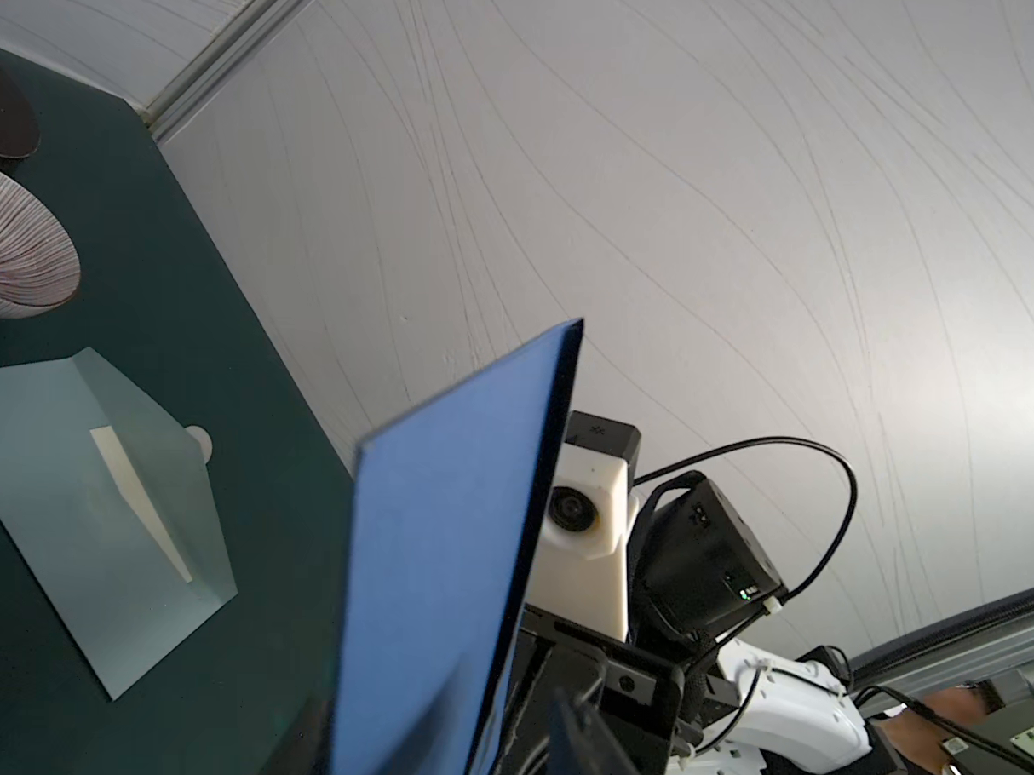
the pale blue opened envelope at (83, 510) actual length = 21.8 cm
